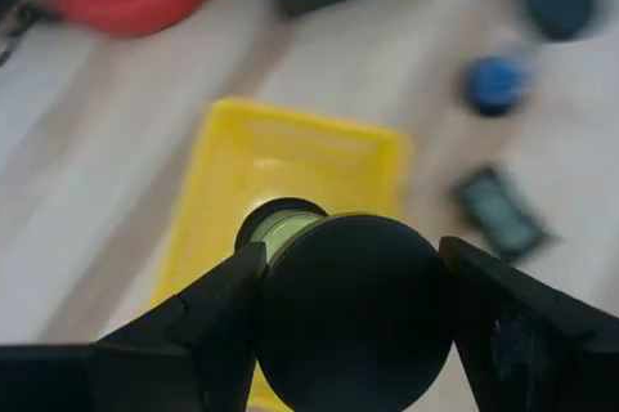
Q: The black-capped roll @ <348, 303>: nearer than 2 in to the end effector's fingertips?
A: Yes
